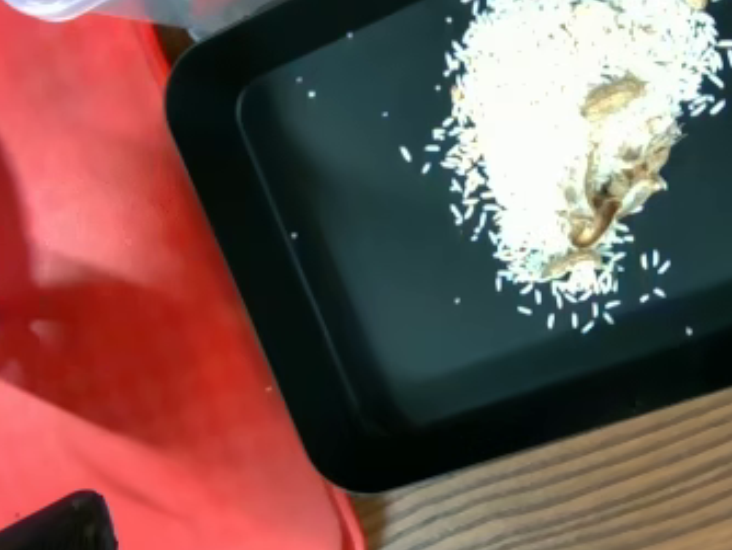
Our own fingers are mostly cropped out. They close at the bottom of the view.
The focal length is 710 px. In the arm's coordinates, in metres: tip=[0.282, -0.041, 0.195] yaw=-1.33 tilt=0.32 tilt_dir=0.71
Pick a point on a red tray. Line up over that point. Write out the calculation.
Red tray: pixel (121, 404)
Spot straight below the gripper: (529, 283)
Gap right in the image ≈ -0.192 m
Gap up in the image ≈ -0.066 m
Image right, in the arm's axes = (cos(yaw), sin(yaw)) = (cos(-1.33), sin(-1.33)) = (0.238, -0.971)
Image up, in the arm's axes = (-sin(yaw), cos(yaw)) = (0.971, 0.238)
Move = gap right × image right + gap up × image up = -0.192 × (0.238, -0.971) + (-0.066) × (0.971, 0.238) = (-0.110, 0.171) m
Target = tip + move = (0.282, -0.041) + (-0.110, 0.171) = (0.172, 0.130) m
Length of the move = √((-0.110)² + 0.171²) = 0.203 m
Lined up before moving (within 0.02 m)? 0.203 ≥ 0.02, so no
